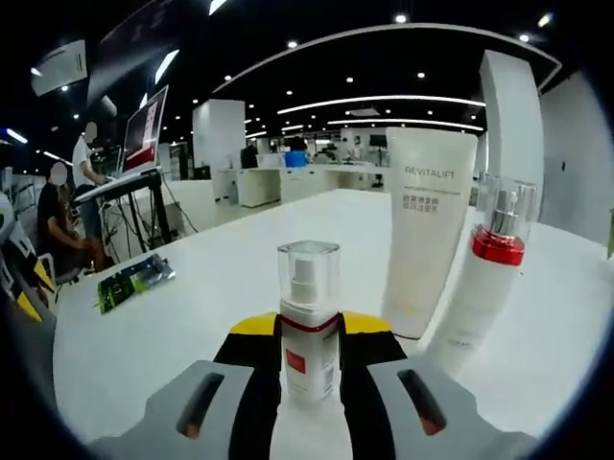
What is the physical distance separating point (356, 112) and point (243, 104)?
3.08m

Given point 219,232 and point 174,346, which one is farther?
point 219,232

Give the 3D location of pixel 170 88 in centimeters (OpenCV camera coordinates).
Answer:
(-286.5, -285.6, 272.0)

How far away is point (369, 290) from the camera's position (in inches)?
10.10

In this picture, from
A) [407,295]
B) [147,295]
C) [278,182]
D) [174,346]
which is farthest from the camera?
[278,182]

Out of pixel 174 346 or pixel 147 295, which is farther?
pixel 147 295

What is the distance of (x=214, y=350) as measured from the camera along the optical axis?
160mm

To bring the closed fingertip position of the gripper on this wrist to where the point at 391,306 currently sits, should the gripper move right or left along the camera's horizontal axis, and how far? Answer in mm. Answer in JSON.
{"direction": "right", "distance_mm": 52}

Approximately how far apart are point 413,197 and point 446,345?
10.9 cm

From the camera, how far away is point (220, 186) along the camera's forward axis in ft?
13.95

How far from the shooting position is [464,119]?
12.287 ft

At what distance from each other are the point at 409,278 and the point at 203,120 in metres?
5.09

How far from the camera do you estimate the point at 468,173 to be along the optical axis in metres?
0.09

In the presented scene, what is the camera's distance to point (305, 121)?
528.9cm

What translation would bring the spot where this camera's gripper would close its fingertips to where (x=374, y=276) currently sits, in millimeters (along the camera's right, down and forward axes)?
(88, 20, 160)

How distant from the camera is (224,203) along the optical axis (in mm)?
4185

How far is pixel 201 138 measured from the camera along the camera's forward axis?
156.78 inches

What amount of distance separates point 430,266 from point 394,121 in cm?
602.3

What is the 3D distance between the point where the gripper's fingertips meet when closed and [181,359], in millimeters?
158

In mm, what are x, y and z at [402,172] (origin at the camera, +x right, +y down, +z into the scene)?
(57, -33, 112)

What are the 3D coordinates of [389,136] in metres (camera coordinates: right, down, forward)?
(0.051, -0.057, 0.113)

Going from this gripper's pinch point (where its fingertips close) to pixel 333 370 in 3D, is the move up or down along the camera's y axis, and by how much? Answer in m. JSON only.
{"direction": "down", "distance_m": 0.038}

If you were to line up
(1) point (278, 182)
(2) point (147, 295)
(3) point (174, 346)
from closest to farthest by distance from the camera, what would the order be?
1. (3) point (174, 346)
2. (2) point (147, 295)
3. (1) point (278, 182)

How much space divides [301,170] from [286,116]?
3471 millimetres

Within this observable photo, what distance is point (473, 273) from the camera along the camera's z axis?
0.09 meters

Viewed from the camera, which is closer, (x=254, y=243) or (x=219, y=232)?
(x=254, y=243)

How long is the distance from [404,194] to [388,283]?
0.07 m
